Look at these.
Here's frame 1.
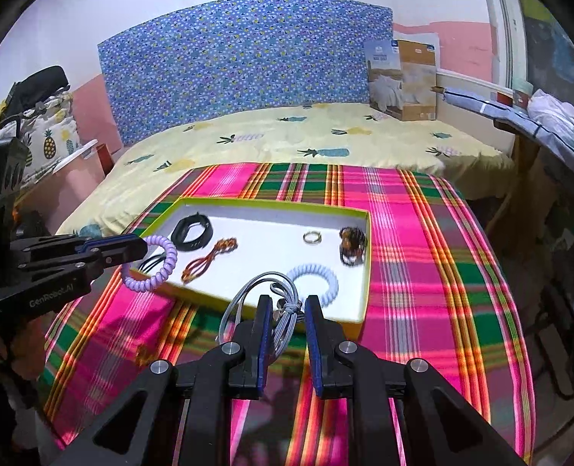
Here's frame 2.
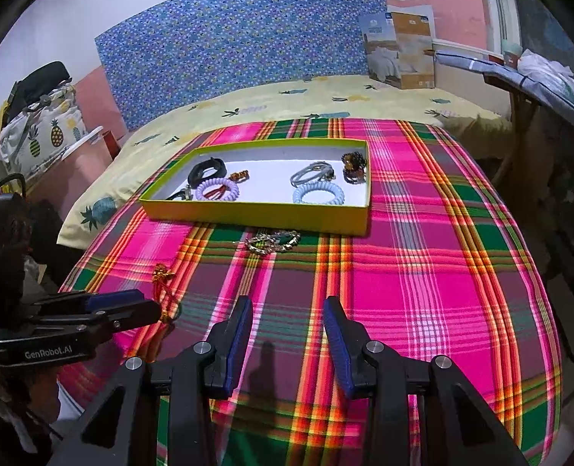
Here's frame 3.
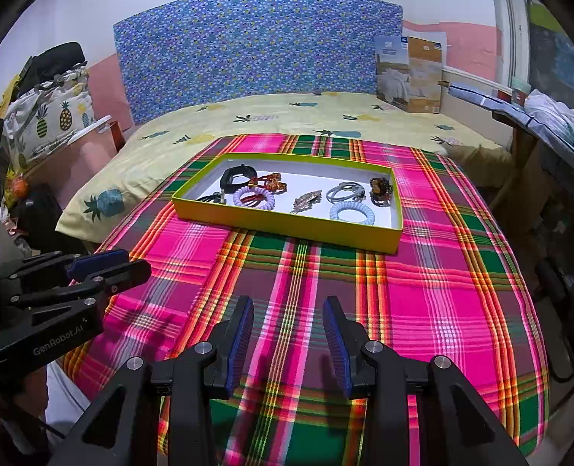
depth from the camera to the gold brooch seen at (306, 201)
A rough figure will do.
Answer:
approximately 30 centimetres
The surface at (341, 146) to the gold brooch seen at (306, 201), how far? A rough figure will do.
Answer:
approximately 22 centimetres
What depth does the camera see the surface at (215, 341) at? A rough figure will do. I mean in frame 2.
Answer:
approximately 8 centimetres
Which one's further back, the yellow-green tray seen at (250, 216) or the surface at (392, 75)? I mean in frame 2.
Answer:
the surface at (392, 75)
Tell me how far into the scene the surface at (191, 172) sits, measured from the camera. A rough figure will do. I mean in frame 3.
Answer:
approximately 40 centimetres
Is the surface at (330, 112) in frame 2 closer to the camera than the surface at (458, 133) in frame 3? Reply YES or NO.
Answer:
YES
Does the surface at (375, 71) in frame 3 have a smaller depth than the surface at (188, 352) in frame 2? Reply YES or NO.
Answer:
NO
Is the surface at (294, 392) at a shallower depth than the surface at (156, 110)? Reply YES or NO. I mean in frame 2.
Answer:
YES
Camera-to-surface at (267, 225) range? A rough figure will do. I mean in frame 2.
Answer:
approximately 23 centimetres
